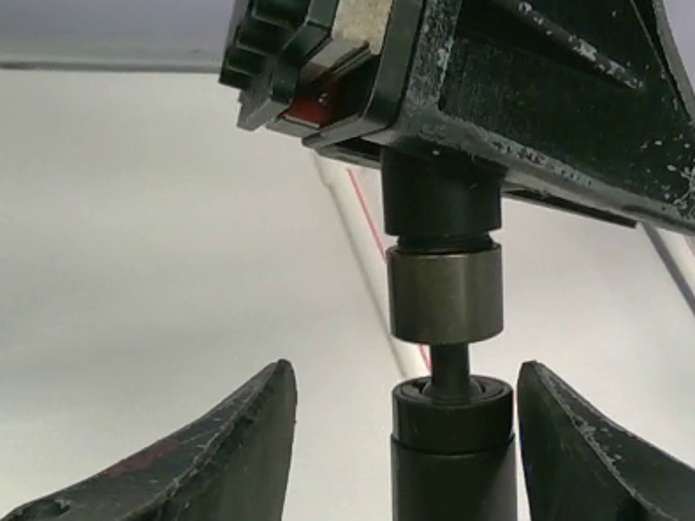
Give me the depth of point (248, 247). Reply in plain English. It's 55.9 cm away.
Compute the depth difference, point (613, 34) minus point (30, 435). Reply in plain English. Something like -31.2 cm.
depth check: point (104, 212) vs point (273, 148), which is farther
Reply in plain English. Point (273, 148) lies farther out.
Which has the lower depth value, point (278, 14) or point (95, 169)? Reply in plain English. I'd say point (278, 14).
